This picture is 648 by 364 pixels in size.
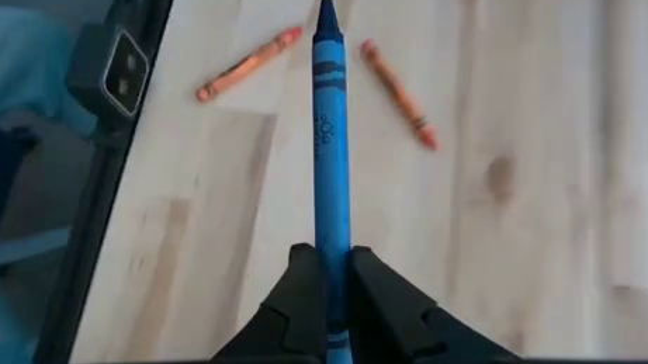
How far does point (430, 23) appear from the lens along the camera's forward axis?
342 mm

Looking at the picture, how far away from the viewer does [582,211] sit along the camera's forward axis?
305 millimetres

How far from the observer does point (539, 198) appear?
0.307m

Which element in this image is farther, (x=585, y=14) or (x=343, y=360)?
(x=585, y=14)

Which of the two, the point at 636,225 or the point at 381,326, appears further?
the point at 636,225

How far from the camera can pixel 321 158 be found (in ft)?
0.335

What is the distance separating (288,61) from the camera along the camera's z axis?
1.076 ft

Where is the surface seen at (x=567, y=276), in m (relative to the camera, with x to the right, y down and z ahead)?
(0.153, 0.060, 0.292)

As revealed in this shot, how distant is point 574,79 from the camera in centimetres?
33.3

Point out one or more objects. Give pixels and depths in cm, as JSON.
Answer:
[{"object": "blue crayon", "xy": [328, 148], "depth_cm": 10.2}]

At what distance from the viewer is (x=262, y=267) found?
284mm

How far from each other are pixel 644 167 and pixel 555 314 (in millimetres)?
121

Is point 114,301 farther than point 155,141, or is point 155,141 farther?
point 155,141

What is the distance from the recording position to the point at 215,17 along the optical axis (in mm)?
335

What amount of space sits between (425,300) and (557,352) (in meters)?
0.250

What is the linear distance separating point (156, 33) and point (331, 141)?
0.902 ft

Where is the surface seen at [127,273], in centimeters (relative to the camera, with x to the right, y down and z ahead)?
(-12.4, 5.8, 27.9)

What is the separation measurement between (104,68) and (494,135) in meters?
0.254
